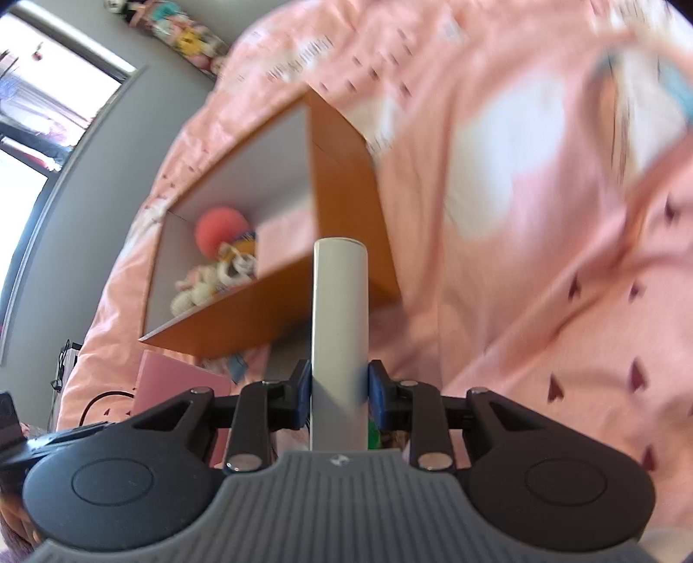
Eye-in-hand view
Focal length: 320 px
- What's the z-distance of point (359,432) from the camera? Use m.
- Roughly 0.124 m
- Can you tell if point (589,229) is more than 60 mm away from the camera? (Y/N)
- Y
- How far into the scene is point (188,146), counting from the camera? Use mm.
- Roughly 758 mm
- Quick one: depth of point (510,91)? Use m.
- Roughly 0.185 m
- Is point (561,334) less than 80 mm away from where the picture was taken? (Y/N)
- N
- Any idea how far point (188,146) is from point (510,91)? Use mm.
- Roughly 829 mm
